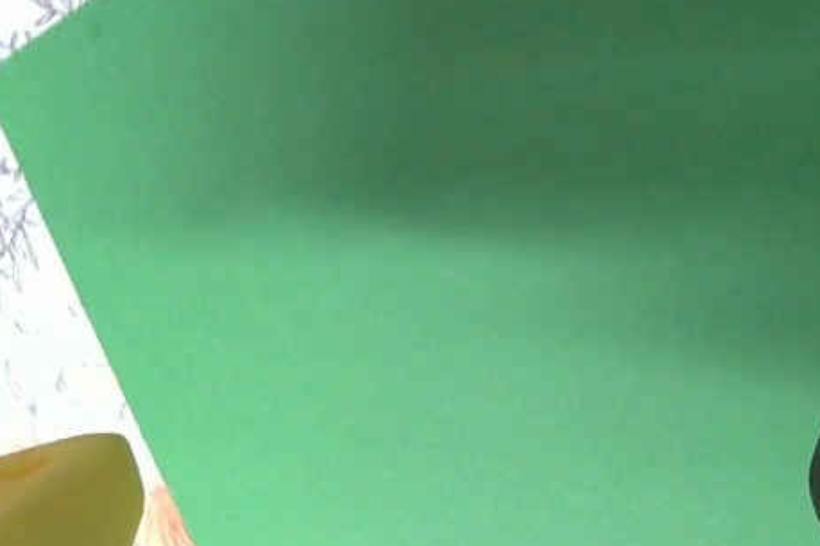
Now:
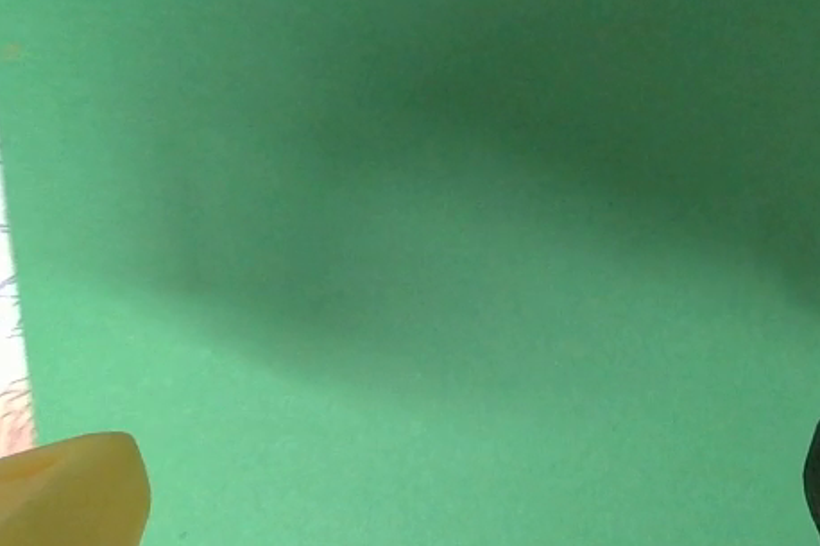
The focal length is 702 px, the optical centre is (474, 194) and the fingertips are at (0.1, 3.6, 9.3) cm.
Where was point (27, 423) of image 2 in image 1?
[176, 515]
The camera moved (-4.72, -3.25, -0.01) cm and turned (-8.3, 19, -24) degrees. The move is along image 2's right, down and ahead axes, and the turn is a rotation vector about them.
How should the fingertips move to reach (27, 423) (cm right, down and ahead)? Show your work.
Match in image 1: (176, 515)
Lens distortion: small
Corrected for the turn = (176, 515) rotated by (8.3, -19, 24) degrees = (-246, 236)
Disparity in x = -246 - 27 = -273 px
Pixels from centre = -246 - 474 = -720 px
Depth = (focal length * move right - pixels from centre * move ahead) / disparity = (702 * (-4.72) - (-720) * (-0.01)) / (-273) = (-3313.44 - 7.2) / (-273) = -3320.64 / (-273) = 12.2 cm
Right of the camera = (x - centre x) * depth / focal length = (27 - 474) * 12.2 / 702 = -7.8 cm
Down from the camera = (y - centre y) * depth / focal length = (423 - 194) * 12.2 / 702 = 4.0 cm
From the fingertips = (right, down, depth) - fingertips = (-7.8, 4.0, 12.2) - (0.1, 3.6, 9.3) = (-7.9, 0.4, 2.9) cm
Would closing now pinch that exact spot? no
